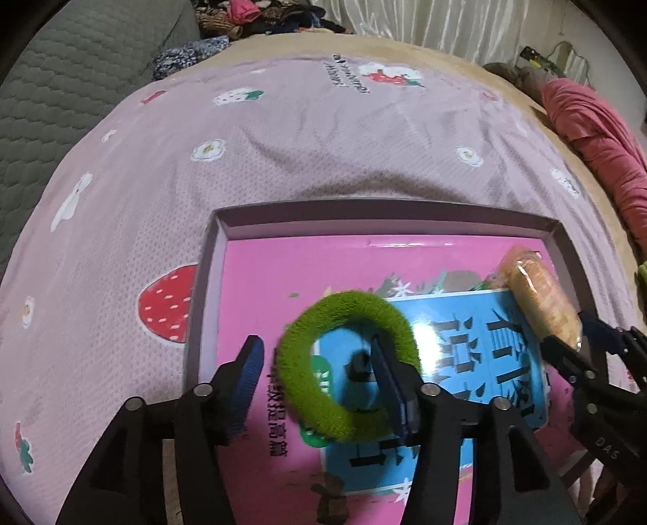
(1) Which is closer to the camera if you compare the spot at [247, 244] and the spot at [432, 334]?
Solution: the spot at [432, 334]
(2) Camera-to-spot at [445, 302] range (cm)?
Solution: ~14.7 cm
(3) Is distance camera to the spot at [125, 324] smaller than 20 cm?
Solution: yep
(4) The spot at [321, 286]: more than 9 cm from the lens or not?
Solution: yep
(5) Quick check: how far is the spot at [247, 244] from the spot at [321, 286] (cm)?
Solution: ~5.7 cm
